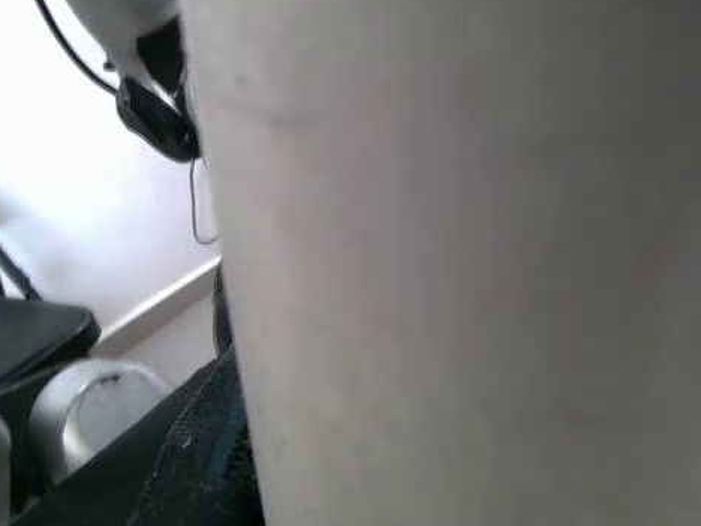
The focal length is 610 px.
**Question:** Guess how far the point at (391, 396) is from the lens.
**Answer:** 5.7 cm

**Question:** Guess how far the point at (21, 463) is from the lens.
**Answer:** 40.2 cm

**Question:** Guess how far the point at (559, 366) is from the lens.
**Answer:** 5.2 cm

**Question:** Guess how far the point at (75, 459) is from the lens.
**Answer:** 37.8 cm

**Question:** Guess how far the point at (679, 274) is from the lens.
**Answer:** 4.8 cm

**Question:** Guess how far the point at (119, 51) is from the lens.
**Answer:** 37.4 cm

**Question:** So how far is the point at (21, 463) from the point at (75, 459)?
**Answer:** 5.0 cm

